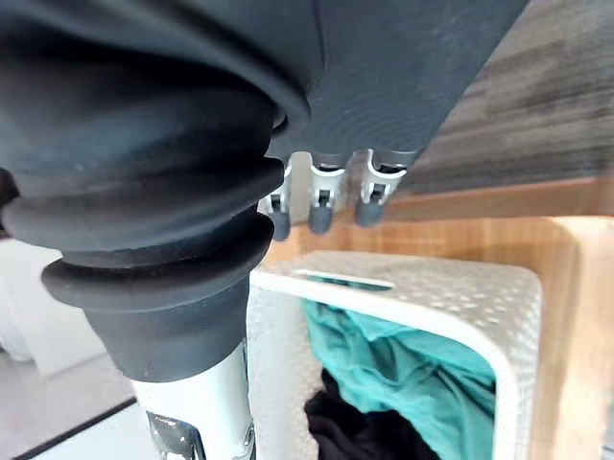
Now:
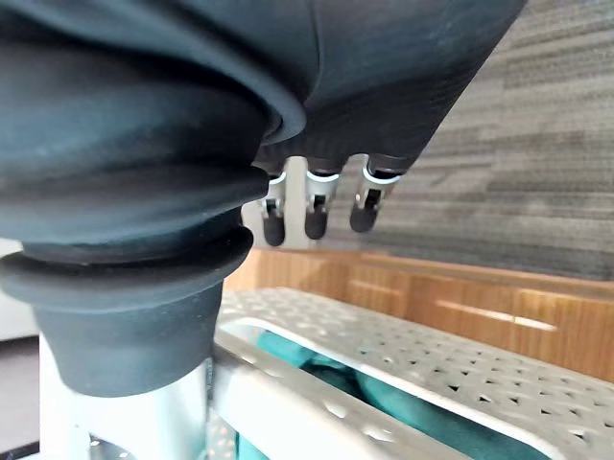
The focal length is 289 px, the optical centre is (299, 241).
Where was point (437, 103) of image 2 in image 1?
on the gripper
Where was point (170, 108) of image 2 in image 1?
on the gripper
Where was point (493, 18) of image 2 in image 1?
on the gripper
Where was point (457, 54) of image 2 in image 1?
on the gripper
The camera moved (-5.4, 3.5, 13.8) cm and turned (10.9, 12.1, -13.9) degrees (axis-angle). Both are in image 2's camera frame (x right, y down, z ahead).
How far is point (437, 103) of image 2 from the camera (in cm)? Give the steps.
Same point in image 1: it moves with the camera, so can't triangulate
Depth: about 7.6 cm
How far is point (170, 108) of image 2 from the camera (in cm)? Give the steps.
Same point in image 1: it moves with the camera, so can't triangulate
Depth: about 4.1 cm
